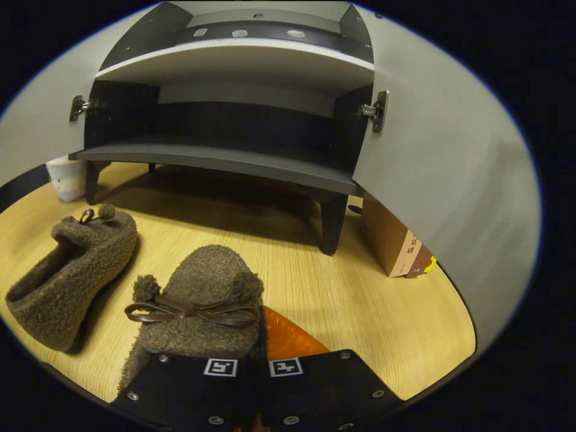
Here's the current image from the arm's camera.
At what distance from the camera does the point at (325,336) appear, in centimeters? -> 14.2 cm
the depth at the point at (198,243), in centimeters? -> 21.6 cm
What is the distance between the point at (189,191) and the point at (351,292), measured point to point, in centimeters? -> 34.4 cm
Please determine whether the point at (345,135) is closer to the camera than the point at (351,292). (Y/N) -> N
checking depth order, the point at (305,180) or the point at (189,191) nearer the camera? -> the point at (305,180)
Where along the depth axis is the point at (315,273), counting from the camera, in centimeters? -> 22.3 cm
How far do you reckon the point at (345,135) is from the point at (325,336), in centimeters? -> 35.1 cm
